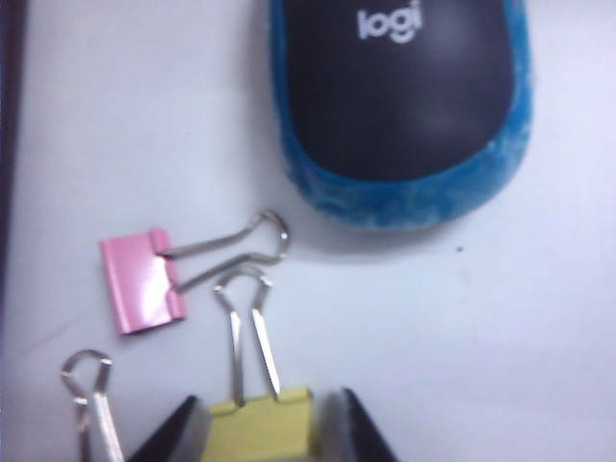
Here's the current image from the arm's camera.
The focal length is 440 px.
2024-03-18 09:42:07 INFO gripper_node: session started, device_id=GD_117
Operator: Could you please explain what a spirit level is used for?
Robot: A spirit level is used to check whether a surface is perfectly horizontal or vertical.
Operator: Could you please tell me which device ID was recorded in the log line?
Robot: The device ID is GD_117.
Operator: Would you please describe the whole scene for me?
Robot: A black and blue Logi computer mouse sits at the top of a pale surface, with a pink binder clip below it to the left. A yellow binder clip is at the bottom, near the dark, blurry tips of what looks like a gripper. The metal handles of another clip are just visible in the lower left corner.
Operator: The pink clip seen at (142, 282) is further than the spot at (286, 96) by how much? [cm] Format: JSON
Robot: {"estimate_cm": 2.5}
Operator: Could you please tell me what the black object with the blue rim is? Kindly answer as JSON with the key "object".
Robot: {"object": "computer mouse"}
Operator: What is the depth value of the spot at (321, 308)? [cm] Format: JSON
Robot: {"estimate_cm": 11.1}
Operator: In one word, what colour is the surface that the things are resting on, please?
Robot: White
